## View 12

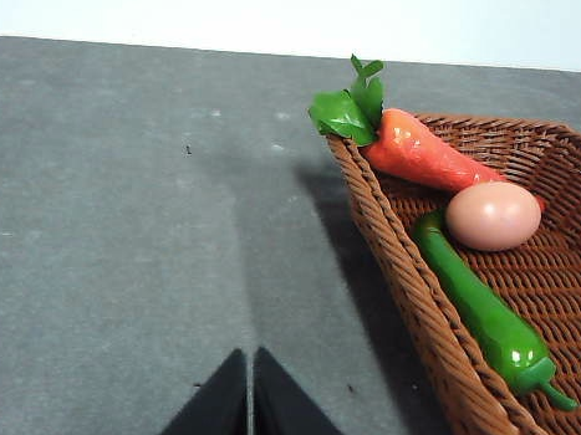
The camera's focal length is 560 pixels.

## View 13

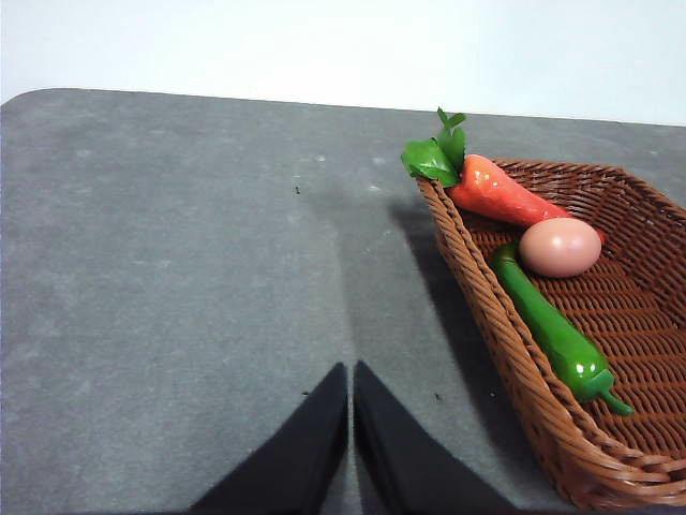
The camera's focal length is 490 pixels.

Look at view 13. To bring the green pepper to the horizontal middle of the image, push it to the left.
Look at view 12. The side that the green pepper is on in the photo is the right.
